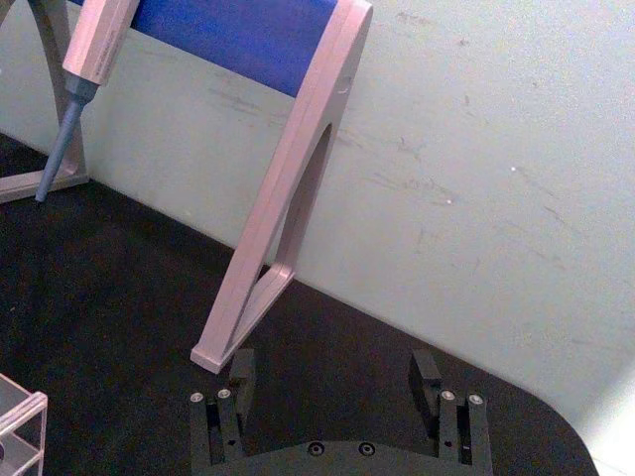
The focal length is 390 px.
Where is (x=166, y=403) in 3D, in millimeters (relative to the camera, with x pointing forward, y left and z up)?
(260, 100, -111)

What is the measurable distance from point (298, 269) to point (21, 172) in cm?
33.3

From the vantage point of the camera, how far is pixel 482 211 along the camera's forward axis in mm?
377

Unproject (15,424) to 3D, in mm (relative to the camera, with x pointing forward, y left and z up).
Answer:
(154, 119, -74)

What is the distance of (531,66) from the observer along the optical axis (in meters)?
0.331

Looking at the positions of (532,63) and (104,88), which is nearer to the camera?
(532,63)

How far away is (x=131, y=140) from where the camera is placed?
0.455m

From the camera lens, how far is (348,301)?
1.459 feet

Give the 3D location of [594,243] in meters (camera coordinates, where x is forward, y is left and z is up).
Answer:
(0.361, -0.260, -0.005)

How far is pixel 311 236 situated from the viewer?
1.416 ft

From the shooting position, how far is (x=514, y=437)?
0.351 metres

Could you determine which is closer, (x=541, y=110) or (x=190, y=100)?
(x=541, y=110)

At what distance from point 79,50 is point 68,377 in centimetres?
21.5

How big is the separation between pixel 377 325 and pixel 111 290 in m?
0.263

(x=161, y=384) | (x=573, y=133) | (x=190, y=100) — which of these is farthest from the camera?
(x=190, y=100)

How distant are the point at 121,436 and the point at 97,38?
25.4cm

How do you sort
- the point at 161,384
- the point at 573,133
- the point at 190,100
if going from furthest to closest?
1. the point at 190,100
2. the point at 573,133
3. the point at 161,384

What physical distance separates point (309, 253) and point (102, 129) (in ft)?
0.940

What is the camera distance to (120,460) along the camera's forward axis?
0.221m

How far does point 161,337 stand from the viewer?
307 millimetres

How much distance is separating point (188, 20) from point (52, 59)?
0.194m

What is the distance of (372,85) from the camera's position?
1.207ft

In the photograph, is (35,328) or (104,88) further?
(104,88)
